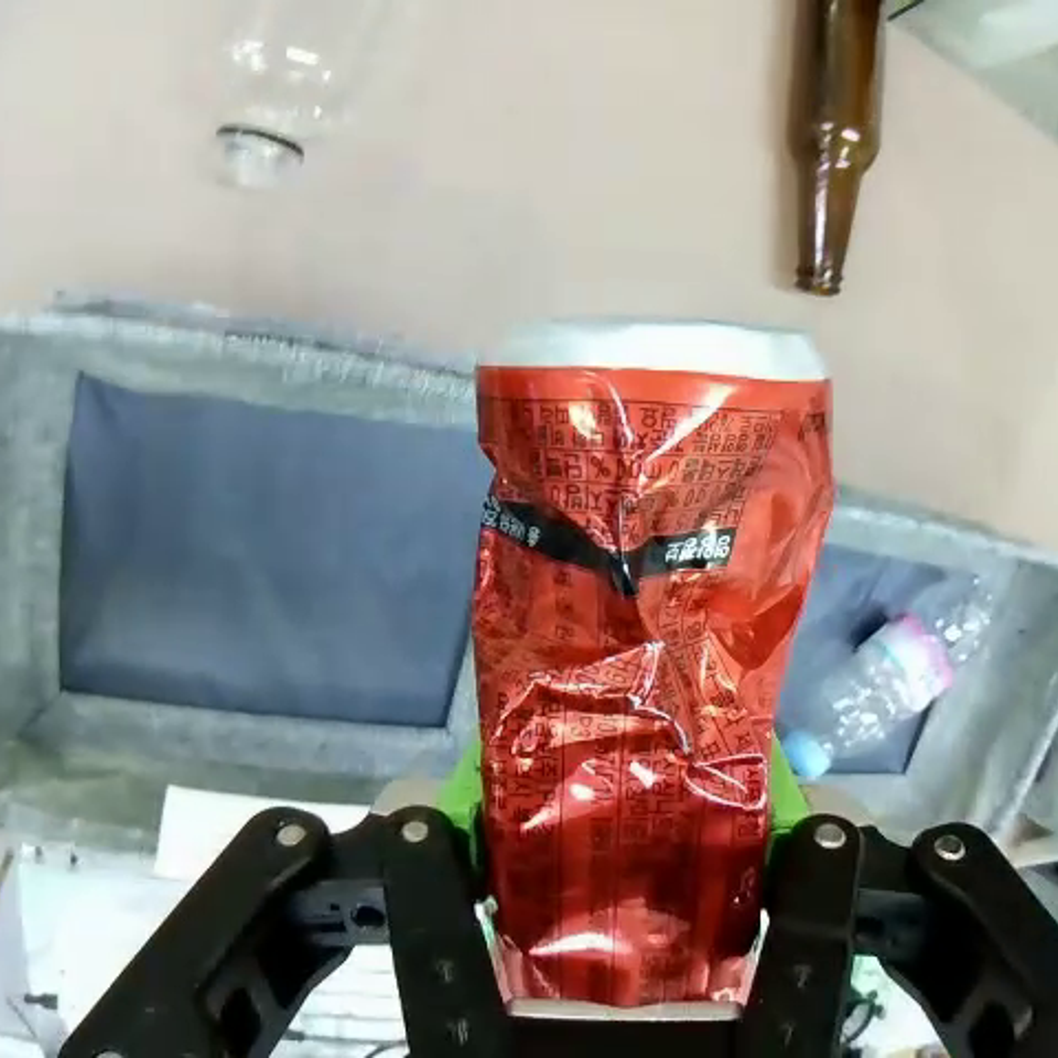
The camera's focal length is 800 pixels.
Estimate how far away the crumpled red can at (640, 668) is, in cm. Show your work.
True span ≈ 4.2 cm
Edges: (476, 666), (782, 671)
Span in pixels = √((782 - 476)² + (671 - 666)²) = 306 px
Distance from the camera = focal length · true span / span in pixels = 800 · 4.2 / 306 = 11.0 cm
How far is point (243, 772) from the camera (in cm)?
37.4
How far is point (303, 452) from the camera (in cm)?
36.5
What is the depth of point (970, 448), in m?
0.507
